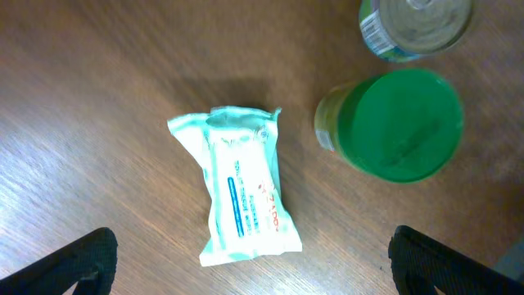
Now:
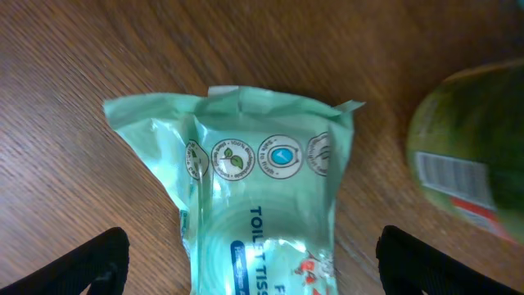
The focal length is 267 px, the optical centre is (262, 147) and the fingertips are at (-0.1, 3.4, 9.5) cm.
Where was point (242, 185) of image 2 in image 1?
[229, 153]
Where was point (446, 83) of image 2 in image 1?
[329, 93]
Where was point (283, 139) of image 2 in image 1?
[245, 130]
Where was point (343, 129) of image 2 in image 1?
[273, 123]
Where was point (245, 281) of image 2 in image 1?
[235, 195]
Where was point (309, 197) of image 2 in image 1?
[259, 154]
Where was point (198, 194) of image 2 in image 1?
[210, 159]
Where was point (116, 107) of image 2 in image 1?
[173, 122]
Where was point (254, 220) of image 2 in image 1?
[236, 167]
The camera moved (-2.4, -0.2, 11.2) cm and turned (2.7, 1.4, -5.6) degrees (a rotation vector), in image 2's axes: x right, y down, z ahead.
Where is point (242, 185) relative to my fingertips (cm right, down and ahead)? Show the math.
In image 1: (229, 153)
Lens distortion: small
Corrected for the turn = (229, 153) rotated by (-2.7, -1.4, 5.6) degrees = (221, 162)
Parallax in y = 162 - 185 = -23 px
Pixels from centre = 162 - 147 = 15 px
Depth = (focal length * move down - pixels from centre * move ahead) / parallax = (267 * (-0.2) - 15 * 11.2) / (-23) = (-53.4 - 168) / (-23) = -221.4 / (-23) = 9.6 cm
Right of the camera = (x - centre x) * depth / focal length = (242 - 262) * 9.6 / 267 = -0.7 cm
Down from the camera = (y - centre y) * depth / focal length = (185 - 147) * 9.6 / 267 = 1.4 cm
From the fingertips = (right, down, depth) - fingertips = (-0.7, 1.4, 9.6) - (-0.1, 3.4, 9.5) = (-0.6, -2.0, 0.1) cm
Between the fingers? maybe
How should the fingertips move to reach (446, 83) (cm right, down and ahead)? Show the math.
In image 1: (329, 93)
Lens distortion: small
Corrected for the turn = (329, 93) rotated by (-2.7, -1.4, 5.6) degrees = (326, 113)
Parallax in x = 326 - 446 = -120 px
Pixels from centre = 326 - 262 = 64 px
Depth = (focal length * move right - pixels from centre * move ahead) / parallax = (267 * (-2.4) - 64 * 11.2) / (-120) = (-640.8 - 716.8) / (-120) = -1357.6 / (-120) = 11.3 cm
Right of the camera = (x - centre x) * depth / focal length = (446 - 262) * 11.3 / 267 = 7.8 cm
Down from the camera = (y - centre y) * depth / focal length = (83 - 147) * 11.3 / 267 = -2.7 cm
From the fingertips = (right, down, depth) - fingertips = (7.8, -2.7, 11.3) - (-0.1, 3.4, 9.5) = (7.9, -6.1, 1.8) cm
Between the fingers? no
